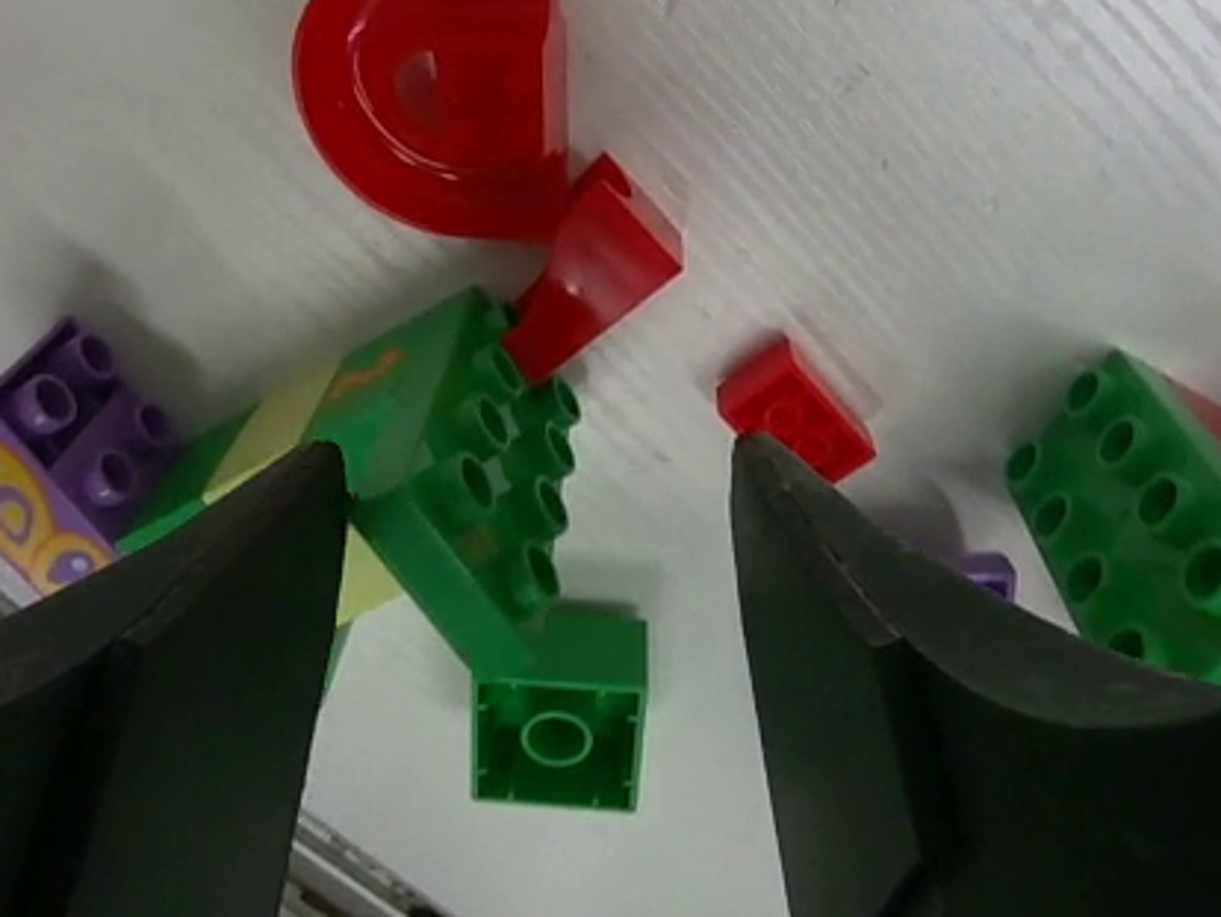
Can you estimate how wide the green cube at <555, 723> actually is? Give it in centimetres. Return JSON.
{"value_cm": 3.2}
